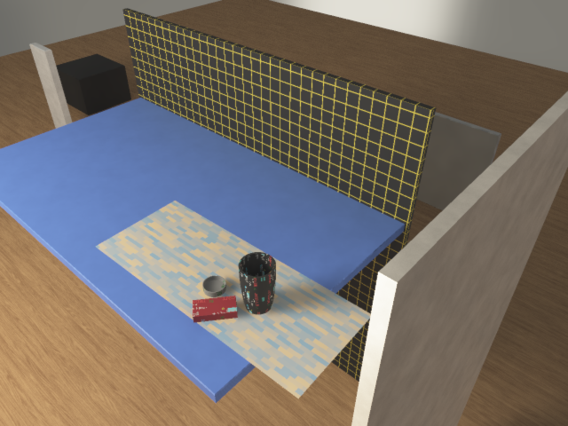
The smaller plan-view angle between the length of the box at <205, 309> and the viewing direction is 81°.
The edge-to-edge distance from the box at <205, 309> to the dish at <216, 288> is 0.02 meters.
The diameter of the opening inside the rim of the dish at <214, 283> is 0.05 meters.
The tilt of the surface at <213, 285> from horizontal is 2°.
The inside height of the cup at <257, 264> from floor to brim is 0.12 meters.
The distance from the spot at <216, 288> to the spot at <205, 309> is 0.08 meters.
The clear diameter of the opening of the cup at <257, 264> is 0.07 meters.
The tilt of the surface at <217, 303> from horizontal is 0°.
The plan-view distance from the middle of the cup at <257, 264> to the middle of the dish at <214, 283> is 0.12 meters.
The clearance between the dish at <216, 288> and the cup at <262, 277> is 0.05 meters.
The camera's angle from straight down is 53°.
